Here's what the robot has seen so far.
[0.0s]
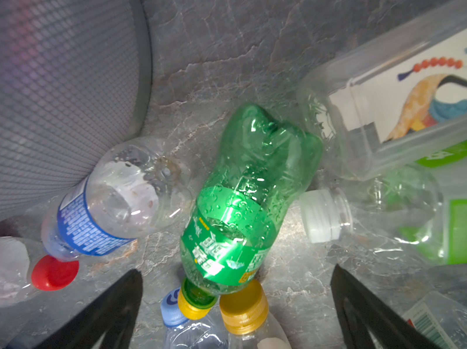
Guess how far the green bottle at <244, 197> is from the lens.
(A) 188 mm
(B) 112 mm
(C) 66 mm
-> B
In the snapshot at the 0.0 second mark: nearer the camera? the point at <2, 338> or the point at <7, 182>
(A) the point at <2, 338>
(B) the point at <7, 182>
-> B
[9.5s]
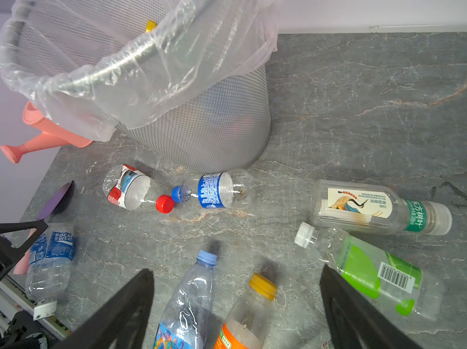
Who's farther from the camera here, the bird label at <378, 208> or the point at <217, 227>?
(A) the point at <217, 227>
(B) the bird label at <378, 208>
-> A
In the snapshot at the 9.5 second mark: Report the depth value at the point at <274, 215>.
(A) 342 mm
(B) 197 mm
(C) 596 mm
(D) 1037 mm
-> A
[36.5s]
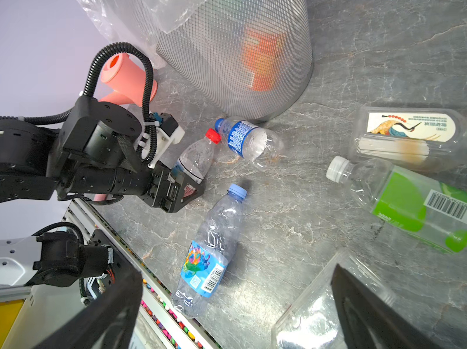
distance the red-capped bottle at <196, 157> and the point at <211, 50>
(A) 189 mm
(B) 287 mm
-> A
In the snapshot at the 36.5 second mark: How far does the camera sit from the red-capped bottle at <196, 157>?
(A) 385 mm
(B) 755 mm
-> A
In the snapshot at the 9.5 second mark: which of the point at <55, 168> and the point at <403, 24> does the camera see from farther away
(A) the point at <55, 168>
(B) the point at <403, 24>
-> A
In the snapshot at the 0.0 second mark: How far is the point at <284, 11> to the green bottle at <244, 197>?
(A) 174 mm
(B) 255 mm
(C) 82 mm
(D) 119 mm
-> D
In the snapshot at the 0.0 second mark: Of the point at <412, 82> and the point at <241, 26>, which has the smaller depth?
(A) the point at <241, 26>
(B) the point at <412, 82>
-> B
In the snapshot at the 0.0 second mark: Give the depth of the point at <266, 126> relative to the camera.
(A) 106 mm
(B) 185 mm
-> A
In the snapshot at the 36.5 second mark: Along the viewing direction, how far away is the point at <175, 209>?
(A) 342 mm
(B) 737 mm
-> A
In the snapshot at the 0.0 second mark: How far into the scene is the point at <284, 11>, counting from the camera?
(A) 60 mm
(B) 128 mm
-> B
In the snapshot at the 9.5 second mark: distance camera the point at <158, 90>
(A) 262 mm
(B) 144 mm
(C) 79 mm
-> B
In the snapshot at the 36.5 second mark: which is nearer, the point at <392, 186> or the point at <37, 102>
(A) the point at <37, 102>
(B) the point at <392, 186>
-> B
